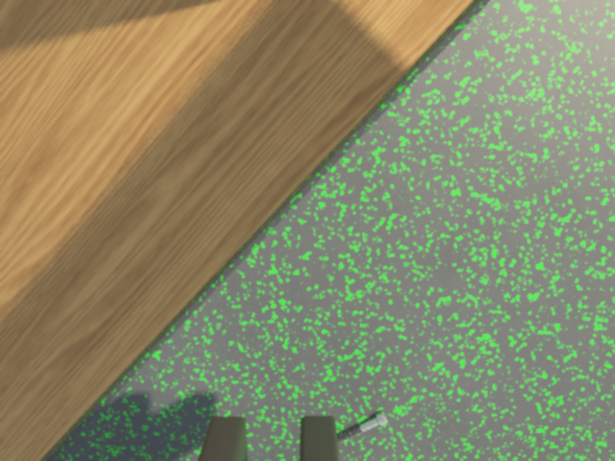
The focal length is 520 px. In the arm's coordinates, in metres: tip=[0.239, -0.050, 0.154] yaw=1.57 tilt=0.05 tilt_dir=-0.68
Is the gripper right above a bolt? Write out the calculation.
Bolt: pixel (363, 427)
Spot straight below the gripper: (288, 347)
Gap right in the picture ≈ 0.029 m
Gap up in the picture ≈ -0.032 m
Picture right, in the arm's axes = (cos(yaw), sin(yaw)) = (cos(1.57), sin(1.57)) = (0.001, 1.000)
Picture up, in the arm's axes = (-sin(yaw), cos(yaw)) = (-1.000, 0.001)
Move = gap right × picture right + gap up × picture up = 0.029 × (0.001, 1.000) + (-0.032) × (-1.000, 0.001) = (0.032, 0.029) m
Goal = tip + move = (0.239, -0.050) + (0.032, 0.029) = (0.271, -0.021) m
Distance to move = √(0.032² + 0.029²) = 0.043 m
Lined up (within 0.02 m)? 0.043 ≥ 0.02, so no
